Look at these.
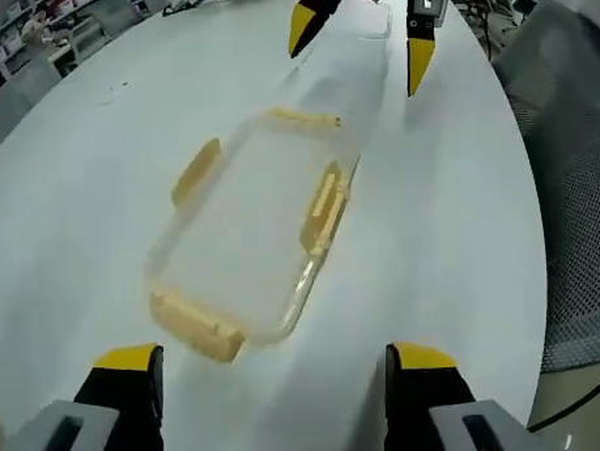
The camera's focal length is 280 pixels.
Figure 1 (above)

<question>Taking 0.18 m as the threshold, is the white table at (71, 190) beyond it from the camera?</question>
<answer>yes</answer>
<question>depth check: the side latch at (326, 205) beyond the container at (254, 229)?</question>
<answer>no</answer>
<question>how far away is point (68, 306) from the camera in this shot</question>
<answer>0.164 m</answer>
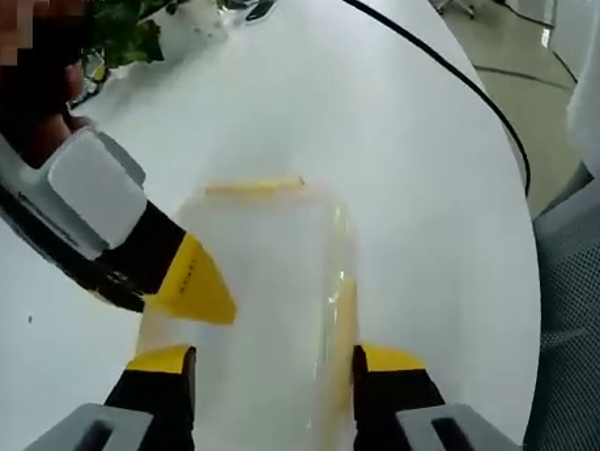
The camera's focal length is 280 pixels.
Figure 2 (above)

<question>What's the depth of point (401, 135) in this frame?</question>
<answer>0.251 m</answer>
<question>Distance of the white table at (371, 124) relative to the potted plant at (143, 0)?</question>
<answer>0.473 m</answer>
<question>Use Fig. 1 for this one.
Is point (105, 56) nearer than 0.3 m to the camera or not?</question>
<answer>no</answer>
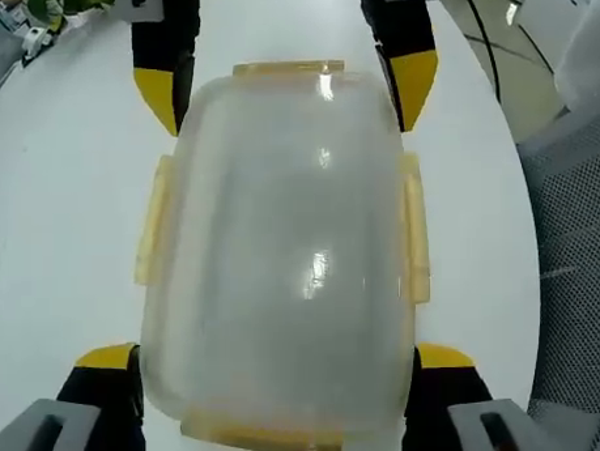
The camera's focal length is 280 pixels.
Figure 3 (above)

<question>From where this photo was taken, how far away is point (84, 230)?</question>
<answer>0.195 m</answer>
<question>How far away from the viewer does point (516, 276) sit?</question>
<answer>0.157 m</answer>
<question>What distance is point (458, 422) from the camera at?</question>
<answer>0.051 m</answer>
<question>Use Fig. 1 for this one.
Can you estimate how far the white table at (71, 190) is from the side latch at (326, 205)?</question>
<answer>0.296 m</answer>
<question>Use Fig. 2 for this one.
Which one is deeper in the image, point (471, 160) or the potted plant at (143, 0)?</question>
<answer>the potted plant at (143, 0)</answer>
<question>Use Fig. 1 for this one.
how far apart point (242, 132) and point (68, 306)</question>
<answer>0.224 m</answer>
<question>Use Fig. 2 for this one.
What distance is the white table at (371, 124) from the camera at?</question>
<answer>0.265 m</answer>
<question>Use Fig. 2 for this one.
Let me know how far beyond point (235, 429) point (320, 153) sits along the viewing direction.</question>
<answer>0.099 m</answer>
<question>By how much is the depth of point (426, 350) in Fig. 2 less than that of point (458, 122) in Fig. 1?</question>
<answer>0.063 m</answer>
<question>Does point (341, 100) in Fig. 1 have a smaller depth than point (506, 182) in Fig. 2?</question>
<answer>no</answer>
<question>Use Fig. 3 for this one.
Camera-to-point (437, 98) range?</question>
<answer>0.209 m</answer>
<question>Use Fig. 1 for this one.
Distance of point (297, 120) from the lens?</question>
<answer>0.241 m</answer>
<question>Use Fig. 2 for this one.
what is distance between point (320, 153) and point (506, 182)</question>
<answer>0.185 m</answer>
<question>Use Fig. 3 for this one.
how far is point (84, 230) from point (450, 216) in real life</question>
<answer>0.301 m</answer>
